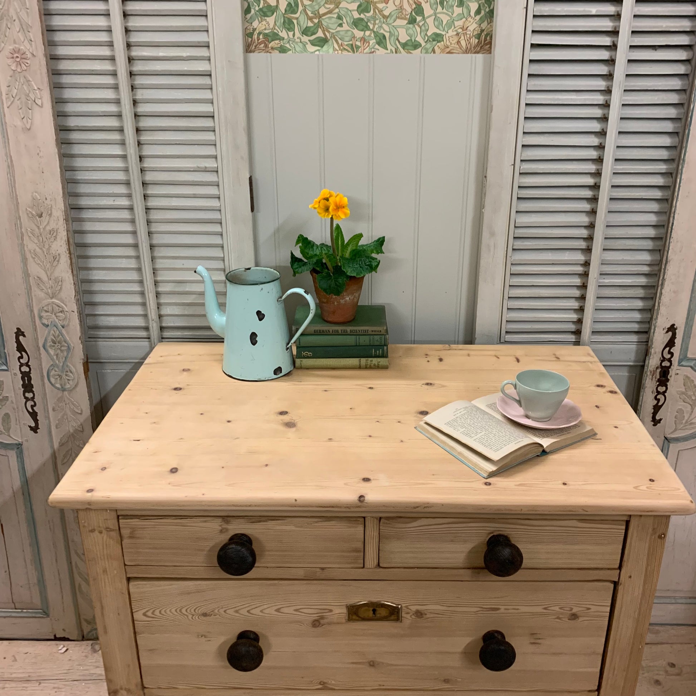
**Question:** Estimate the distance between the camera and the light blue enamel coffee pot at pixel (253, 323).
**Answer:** About 1.93 metres

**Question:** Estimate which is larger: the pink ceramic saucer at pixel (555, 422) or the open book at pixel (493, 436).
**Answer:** The open book

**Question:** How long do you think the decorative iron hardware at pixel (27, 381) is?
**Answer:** About 0.23 metres

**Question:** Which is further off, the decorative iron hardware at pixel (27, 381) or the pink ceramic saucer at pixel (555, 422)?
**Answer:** The decorative iron hardware

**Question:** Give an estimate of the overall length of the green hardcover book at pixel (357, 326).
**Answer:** About 0.18 metres

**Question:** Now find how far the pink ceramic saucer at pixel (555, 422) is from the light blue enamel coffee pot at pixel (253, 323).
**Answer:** About 0.58 metres

